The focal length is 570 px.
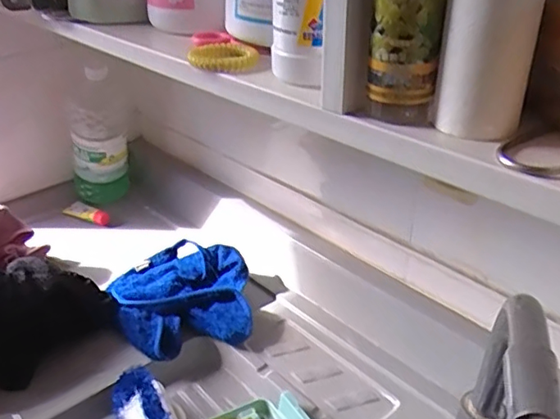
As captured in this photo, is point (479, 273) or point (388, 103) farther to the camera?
point (479, 273)

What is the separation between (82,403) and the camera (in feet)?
2.054

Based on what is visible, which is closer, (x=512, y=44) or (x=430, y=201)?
(x=512, y=44)

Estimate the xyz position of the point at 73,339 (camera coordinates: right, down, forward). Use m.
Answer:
(-0.259, 0.163, 0.704)

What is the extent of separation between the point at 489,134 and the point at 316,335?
1.529ft

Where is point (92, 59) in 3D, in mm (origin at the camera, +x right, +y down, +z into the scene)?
(-288, -231, 862)

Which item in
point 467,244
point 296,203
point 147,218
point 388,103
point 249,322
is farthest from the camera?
point 147,218

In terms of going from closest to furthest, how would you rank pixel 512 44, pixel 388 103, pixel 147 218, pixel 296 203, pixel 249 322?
1. pixel 512 44
2. pixel 388 103
3. pixel 249 322
4. pixel 296 203
5. pixel 147 218

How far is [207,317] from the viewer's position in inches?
28.09

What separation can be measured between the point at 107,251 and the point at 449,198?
0.555m

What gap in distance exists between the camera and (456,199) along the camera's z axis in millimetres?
623

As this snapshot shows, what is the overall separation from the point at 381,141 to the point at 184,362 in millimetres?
453

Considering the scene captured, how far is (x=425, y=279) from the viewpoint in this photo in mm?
697

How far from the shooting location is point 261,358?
69.3 centimetres

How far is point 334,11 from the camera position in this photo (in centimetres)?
34.0

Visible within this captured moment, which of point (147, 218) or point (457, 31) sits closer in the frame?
point (457, 31)

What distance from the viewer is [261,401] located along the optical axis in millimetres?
645

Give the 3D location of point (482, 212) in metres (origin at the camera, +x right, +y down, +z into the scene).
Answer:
(0.212, 0.003, 0.606)

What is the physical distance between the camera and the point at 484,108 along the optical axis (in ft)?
1.028

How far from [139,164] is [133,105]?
114 millimetres

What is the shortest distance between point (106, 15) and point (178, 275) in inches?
13.59

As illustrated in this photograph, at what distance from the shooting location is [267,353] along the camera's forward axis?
27.72 inches

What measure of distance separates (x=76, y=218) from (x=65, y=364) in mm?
361
